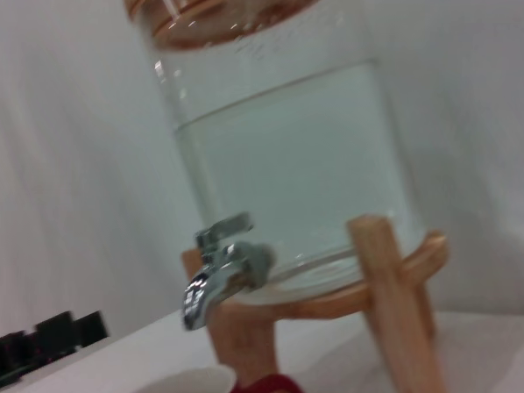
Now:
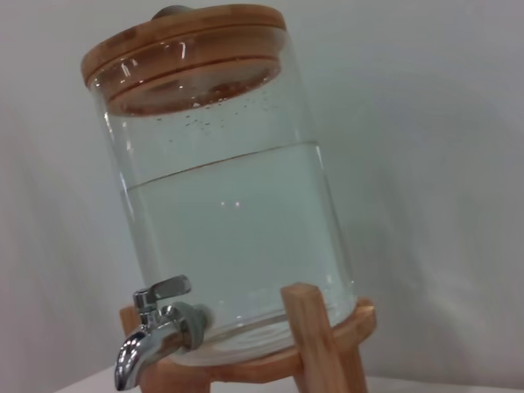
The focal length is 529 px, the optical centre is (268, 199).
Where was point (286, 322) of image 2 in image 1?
[351, 258]
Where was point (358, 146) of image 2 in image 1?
[420, 69]
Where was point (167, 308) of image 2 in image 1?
[229, 248]
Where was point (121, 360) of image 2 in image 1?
[187, 301]
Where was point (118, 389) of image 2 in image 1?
[187, 328]
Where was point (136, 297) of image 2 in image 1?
[197, 238]
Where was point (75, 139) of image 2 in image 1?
[121, 87]
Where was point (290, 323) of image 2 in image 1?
[358, 256]
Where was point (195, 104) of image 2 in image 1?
[247, 30]
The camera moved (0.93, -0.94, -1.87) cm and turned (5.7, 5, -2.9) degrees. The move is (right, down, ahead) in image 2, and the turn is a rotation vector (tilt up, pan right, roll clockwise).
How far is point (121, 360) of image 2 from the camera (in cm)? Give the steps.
Match in image 1: (187, 301)
Lens distortion: small
Corrected for the turn = (187, 301) rotated by (-5.7, -5, 2.9) degrees = (130, 354)
Shift in x = 130 - 121 = 9 px, too small to triangulate
Estimated depth: about 31.8 cm
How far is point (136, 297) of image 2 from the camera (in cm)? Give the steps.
Match in image 1: (197, 238)
Lens distortion: small
Corrected for the turn = (197, 238) rotated by (-5.7, -5, 2.9) degrees = (145, 288)
Shift in x = 145 - 136 = 9 px, too small to triangulate
Estimated depth: about 33.1 cm
